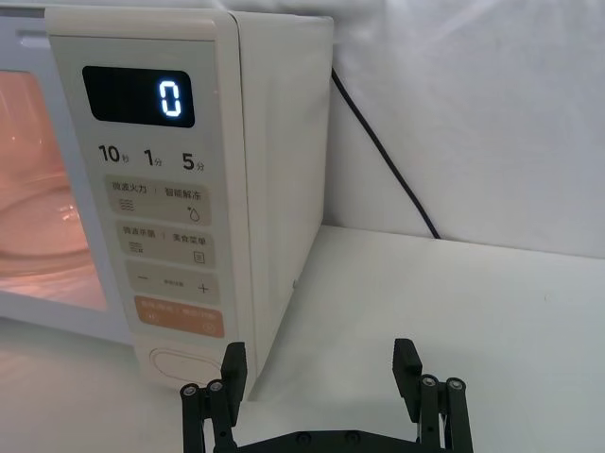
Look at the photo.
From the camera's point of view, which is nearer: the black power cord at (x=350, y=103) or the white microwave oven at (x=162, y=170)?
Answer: white microwave oven
